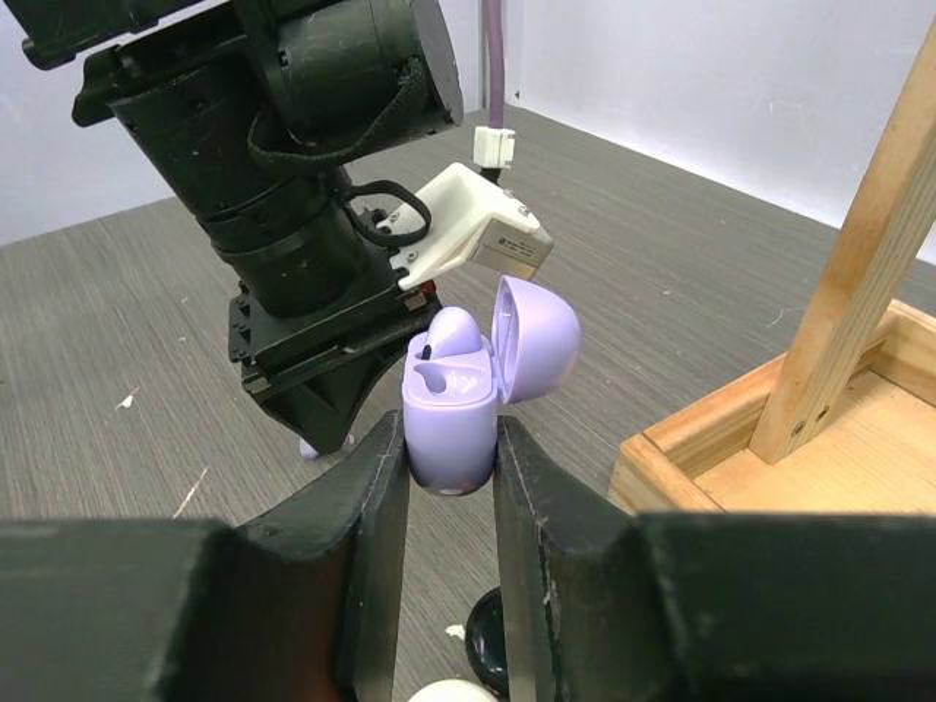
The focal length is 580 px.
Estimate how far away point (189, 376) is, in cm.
41.0
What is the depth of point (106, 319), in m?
0.468
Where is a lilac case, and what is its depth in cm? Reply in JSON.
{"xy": [457, 391], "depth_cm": 11.8}
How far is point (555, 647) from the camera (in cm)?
6.1
